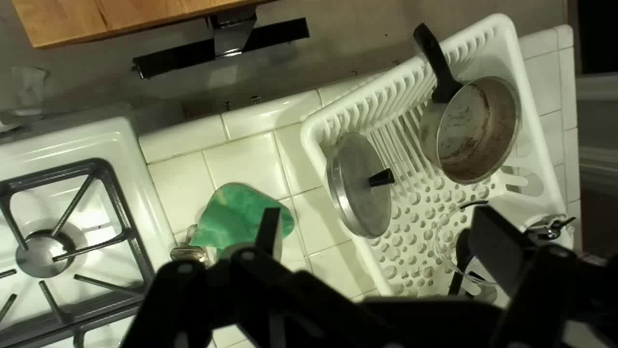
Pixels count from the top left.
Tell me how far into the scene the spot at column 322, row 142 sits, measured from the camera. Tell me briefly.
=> 476 mm.
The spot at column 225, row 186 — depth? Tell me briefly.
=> It's about 552 mm away.
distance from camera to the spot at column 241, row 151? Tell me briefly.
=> The camera is 553 mm from the spot at column 241, row 151.
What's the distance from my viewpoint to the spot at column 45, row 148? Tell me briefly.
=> 488 mm from the camera.
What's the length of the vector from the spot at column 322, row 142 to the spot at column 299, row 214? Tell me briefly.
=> Best guess: 170 mm.
